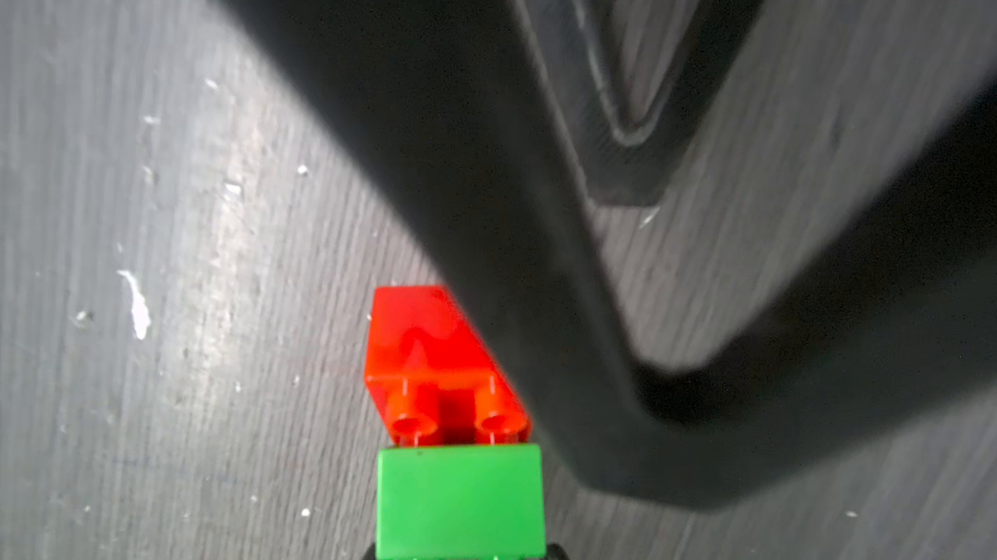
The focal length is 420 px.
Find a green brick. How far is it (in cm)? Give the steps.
Pixel: (458, 497)
Endpoints: (377, 516), (543, 512)
Span in pixels = √((543 − 377)² + (516 − 512)²) = 166 px
True span ≈ 3.1 cm
Distance = focal length × true span / span in pixels = 420 × 3.1 / 166 = 7.8 cm
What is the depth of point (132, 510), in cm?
11.7
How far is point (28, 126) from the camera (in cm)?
9.8
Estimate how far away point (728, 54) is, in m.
0.095
